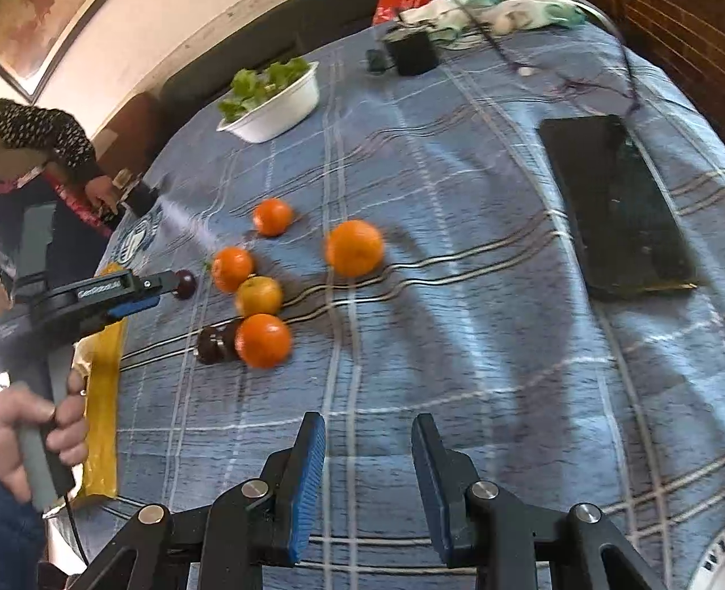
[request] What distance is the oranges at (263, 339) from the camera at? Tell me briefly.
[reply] 20.6 cm or so.
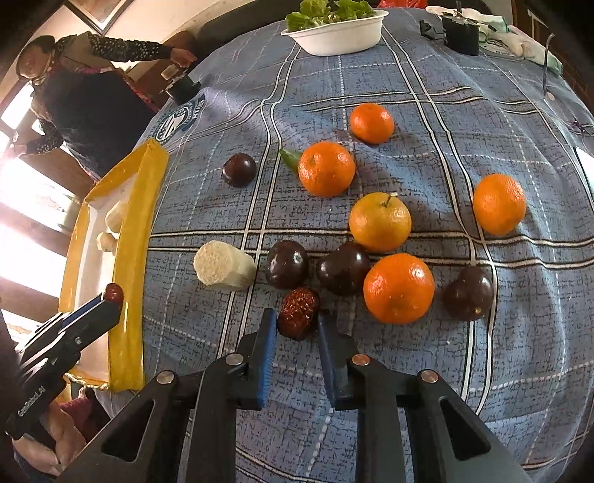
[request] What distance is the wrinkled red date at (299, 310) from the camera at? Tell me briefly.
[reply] 11.6 cm or so.
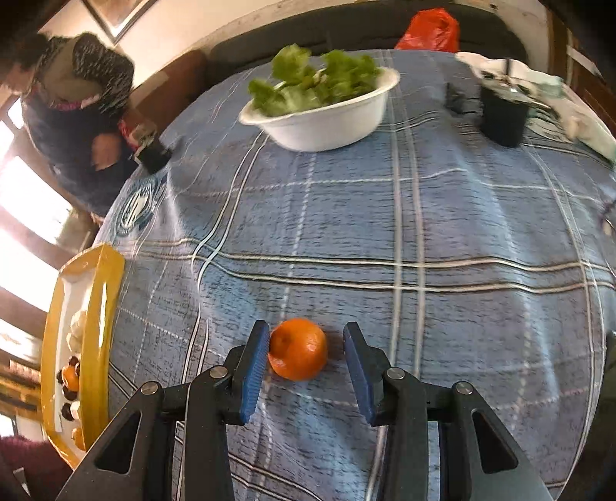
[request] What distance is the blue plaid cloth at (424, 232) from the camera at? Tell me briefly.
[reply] 14.1 cm or so.
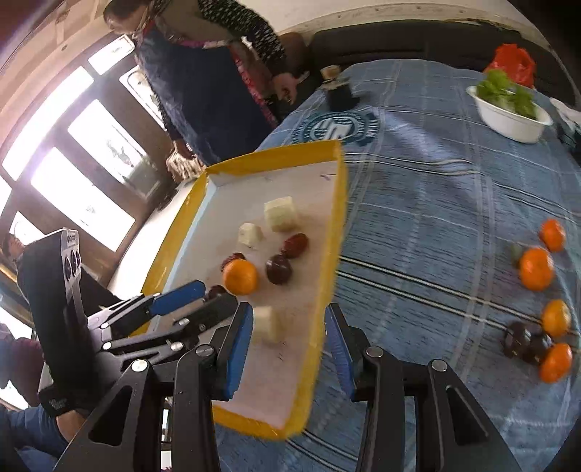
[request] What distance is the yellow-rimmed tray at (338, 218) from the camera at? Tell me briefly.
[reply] 20.4 cm or so.
